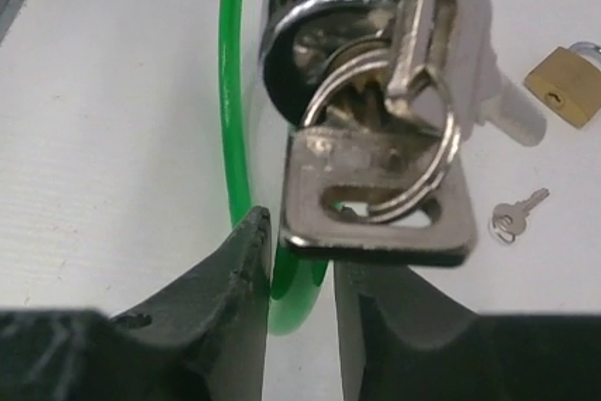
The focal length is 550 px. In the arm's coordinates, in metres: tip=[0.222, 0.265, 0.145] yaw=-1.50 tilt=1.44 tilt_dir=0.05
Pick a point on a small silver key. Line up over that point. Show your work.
Small silver key: pixel (508, 215)
Going straight down, the gripper lands at: (303, 220)
Offset right in the picture ≈ 0.137 m
Offset up in the picture ≈ 0.072 m
Picture right, in the arm's axes = (cos(yaw), sin(yaw)) = (cos(-1.50), sin(-1.50)) = (0.071, -0.997)
Picture up, in the arm's axes = (-sin(yaw), cos(yaw)) = (0.997, 0.071)
Move = offset right × picture right + offset up × picture up = 0.137 × (0.071, -0.997) + 0.072 × (0.997, 0.071) = (0.082, -0.131) m
Goal = tip + move = (0.222, 0.265) + (0.082, -0.131) = (0.304, 0.134) m
Length of the move = √(0.082² + (-0.131)²) = 0.155 m
Lined up before the move (within 0.02 m)? 0.155 ≥ 0.02, so no
